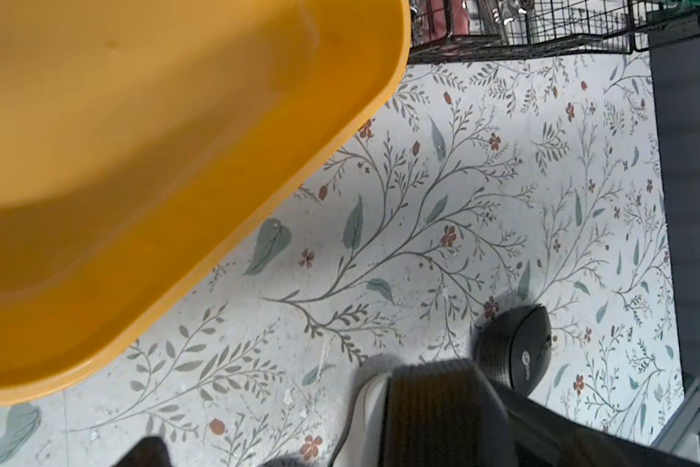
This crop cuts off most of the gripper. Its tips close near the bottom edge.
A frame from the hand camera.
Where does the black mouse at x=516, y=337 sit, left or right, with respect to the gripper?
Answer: Right
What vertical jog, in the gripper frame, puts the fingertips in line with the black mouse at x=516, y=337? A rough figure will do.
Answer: 18 centimetres down
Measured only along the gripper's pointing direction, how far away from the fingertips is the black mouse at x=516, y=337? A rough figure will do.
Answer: 22 centimetres
